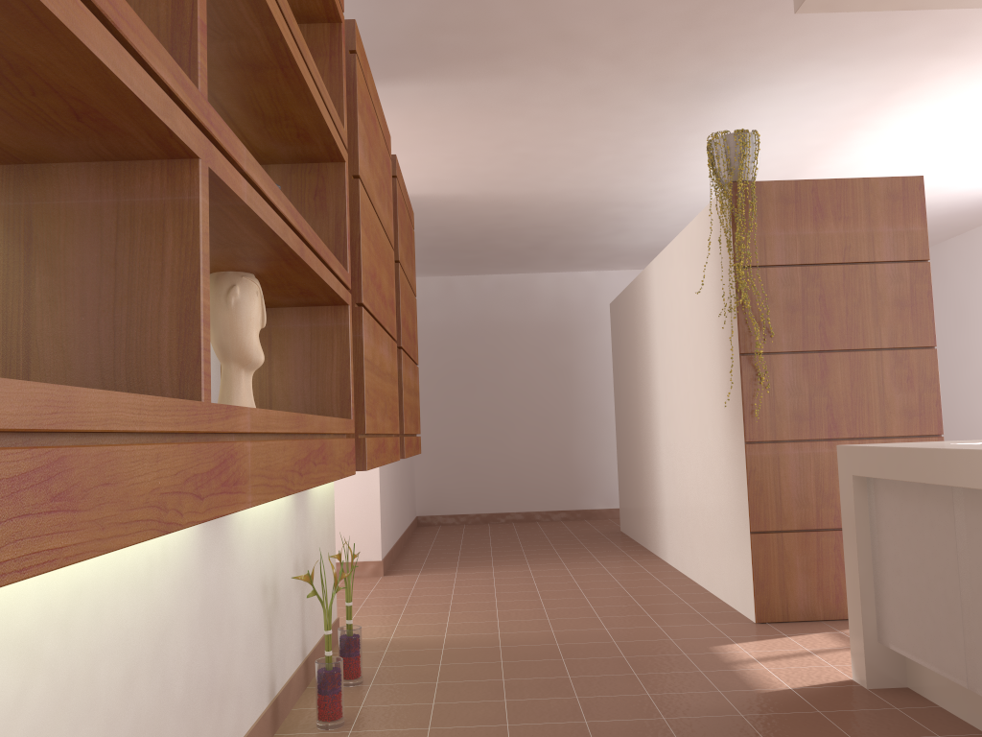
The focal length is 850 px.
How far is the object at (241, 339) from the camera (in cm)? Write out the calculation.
Edge pixels: (238, 272), (238, 405)
Physical size ≈ 24.6 cm
Size in pixels = 405 − 272 = 133 px
Depth = focal length × physical size / size in pixels = 850 × 24.6 / 133 = 157.2 cm
